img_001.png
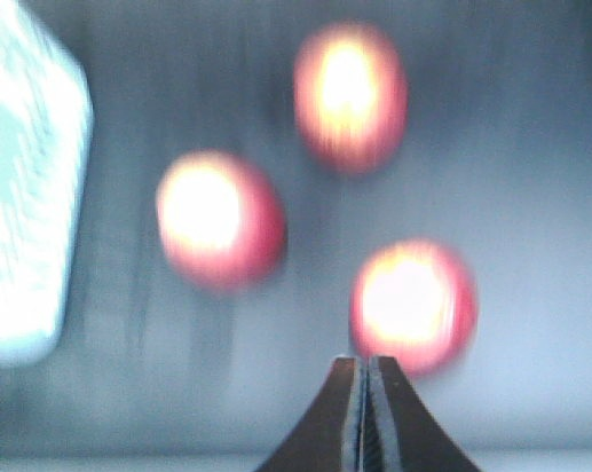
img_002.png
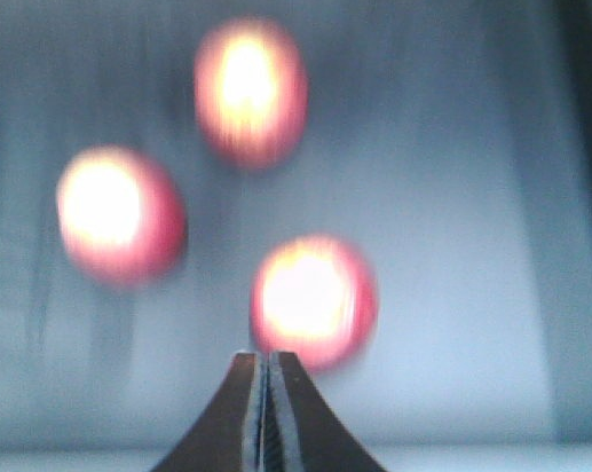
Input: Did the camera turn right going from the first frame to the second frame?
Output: Yes
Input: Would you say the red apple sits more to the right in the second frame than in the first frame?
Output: No
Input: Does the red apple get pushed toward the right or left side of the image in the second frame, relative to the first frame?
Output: Left
